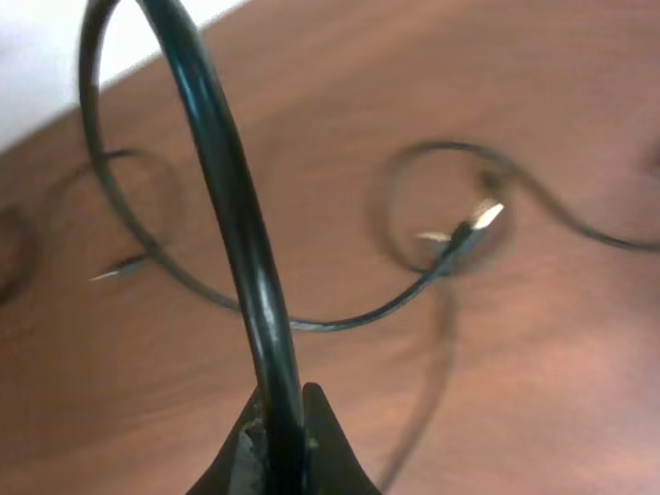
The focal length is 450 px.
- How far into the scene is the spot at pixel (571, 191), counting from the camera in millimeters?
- 417 mm
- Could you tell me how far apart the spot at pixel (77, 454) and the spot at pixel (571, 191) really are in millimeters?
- 634 mm
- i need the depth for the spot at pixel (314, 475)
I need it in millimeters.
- 61 mm
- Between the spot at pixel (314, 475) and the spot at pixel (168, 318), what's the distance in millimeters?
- 502 mm
